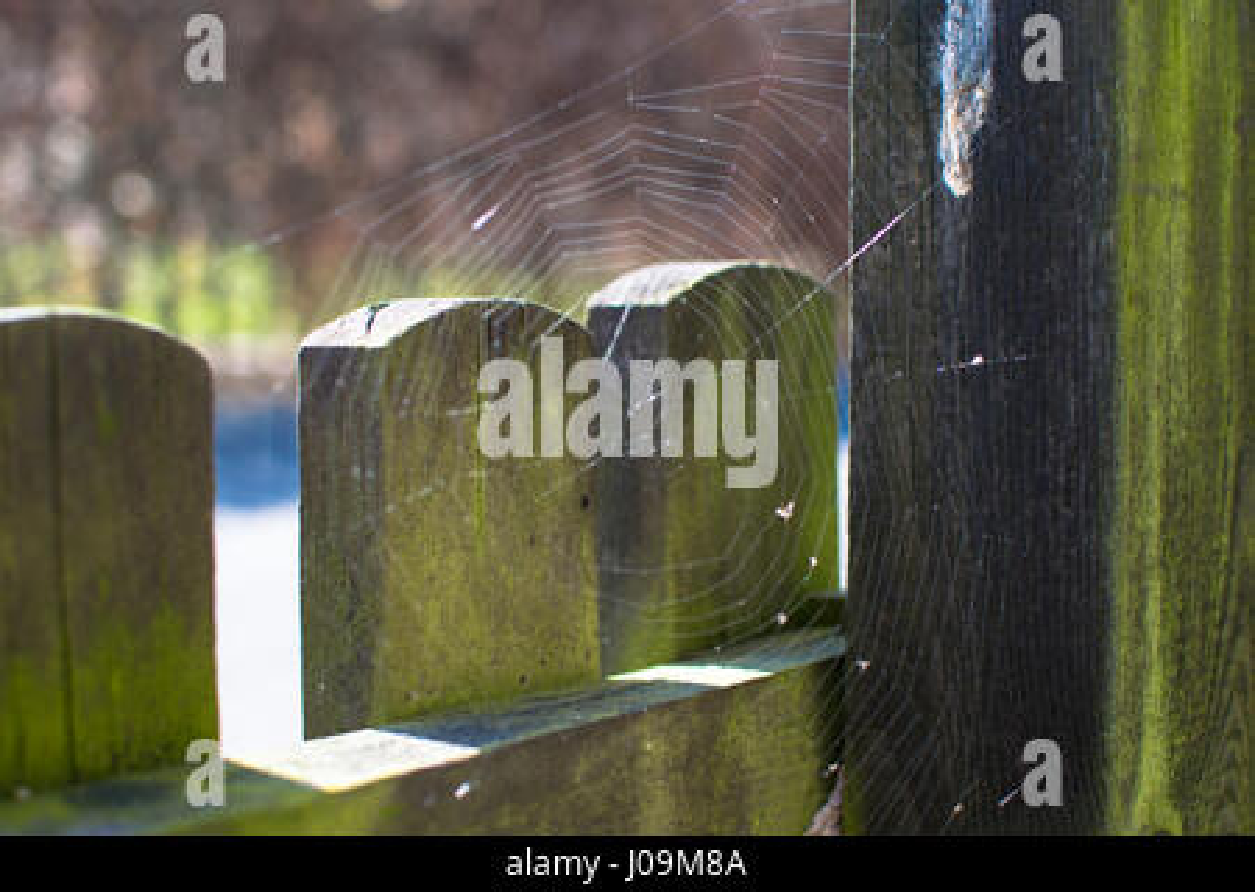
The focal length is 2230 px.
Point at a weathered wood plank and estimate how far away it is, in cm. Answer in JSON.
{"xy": [436, 519], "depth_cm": 77.7}
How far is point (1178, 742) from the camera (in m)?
0.867
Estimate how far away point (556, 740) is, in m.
0.771
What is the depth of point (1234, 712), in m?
0.877
